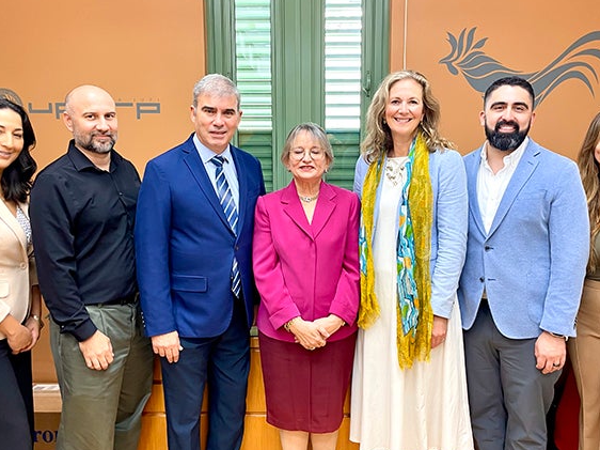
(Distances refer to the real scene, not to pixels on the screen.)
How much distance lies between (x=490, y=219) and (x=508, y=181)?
17 centimetres

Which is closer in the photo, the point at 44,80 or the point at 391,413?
the point at 391,413

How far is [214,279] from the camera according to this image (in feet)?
6.42

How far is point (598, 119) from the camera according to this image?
6.69 ft

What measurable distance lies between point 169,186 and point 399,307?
3.29ft

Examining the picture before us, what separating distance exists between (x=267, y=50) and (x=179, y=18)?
0.62 metres

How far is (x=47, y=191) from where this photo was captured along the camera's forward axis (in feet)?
5.85

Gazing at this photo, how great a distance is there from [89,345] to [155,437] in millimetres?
709

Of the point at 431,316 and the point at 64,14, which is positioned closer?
the point at 431,316

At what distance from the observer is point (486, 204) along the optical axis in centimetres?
198

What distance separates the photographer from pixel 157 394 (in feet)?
7.45

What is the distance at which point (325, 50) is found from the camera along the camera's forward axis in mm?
3497

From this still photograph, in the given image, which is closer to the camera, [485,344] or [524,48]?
[485,344]

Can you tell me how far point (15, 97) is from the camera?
330 centimetres

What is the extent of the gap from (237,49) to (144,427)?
2.50m

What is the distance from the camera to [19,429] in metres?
1.89

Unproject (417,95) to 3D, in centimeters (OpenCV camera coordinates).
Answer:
(46, -50, 191)

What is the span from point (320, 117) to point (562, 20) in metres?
1.71

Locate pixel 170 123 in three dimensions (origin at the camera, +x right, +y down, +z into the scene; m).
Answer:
(-0.90, -0.70, 3.45)

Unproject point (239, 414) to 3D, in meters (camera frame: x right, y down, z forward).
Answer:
(-0.26, 0.81, 2.16)

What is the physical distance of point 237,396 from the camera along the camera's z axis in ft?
7.01
